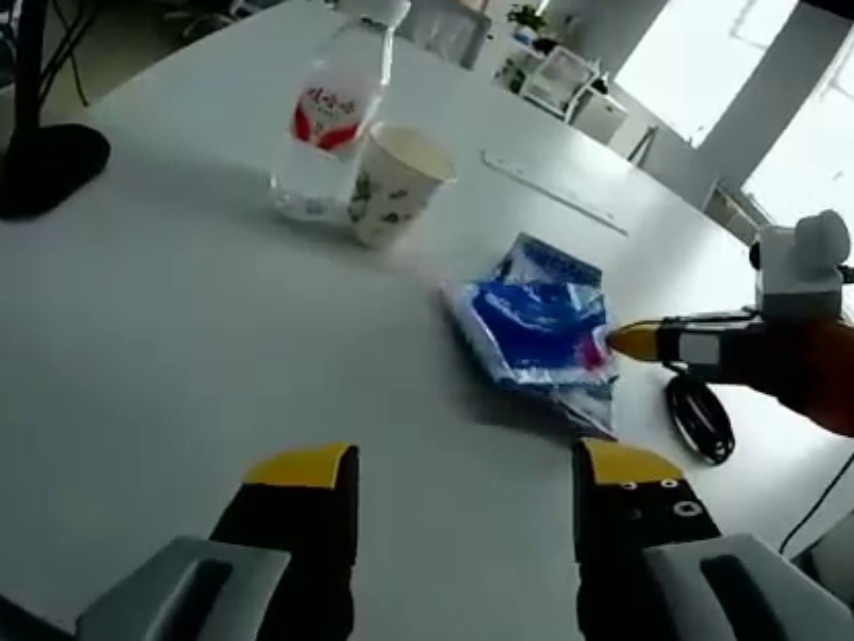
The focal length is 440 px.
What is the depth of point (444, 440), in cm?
23.2
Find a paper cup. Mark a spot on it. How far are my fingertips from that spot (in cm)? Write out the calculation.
Where the fingertips would meet: pixel (458, 425), depth ≈ 12.4 cm
Paper cup: pixel (405, 169), depth ≈ 28.2 cm
Forward = object depth - fingertip depth = 28.2 - 12.4 = 15.8 cm
Right of the fingertips ≈ -3.8 cm
Down from the fingertips ≈ -10.9 cm
Total distance = √(forward² + right² + down²) = √(15.8² + (-3.8)² + (-10.9)²) = 19.6 cm
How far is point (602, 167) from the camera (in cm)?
100.3
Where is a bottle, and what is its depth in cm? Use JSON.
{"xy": [337, 105], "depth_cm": 25.6}
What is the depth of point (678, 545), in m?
0.061
